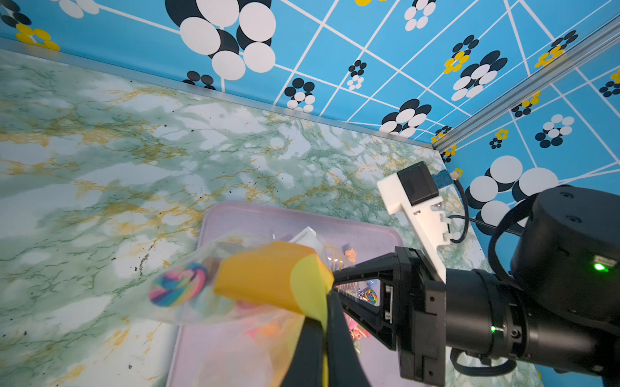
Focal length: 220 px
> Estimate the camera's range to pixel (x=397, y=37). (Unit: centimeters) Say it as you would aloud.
Forty-two centimetres.
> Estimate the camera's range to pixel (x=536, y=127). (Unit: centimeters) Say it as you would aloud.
Sixty centimetres.
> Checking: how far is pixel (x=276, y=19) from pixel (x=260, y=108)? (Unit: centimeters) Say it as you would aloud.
Fifteen centimetres.
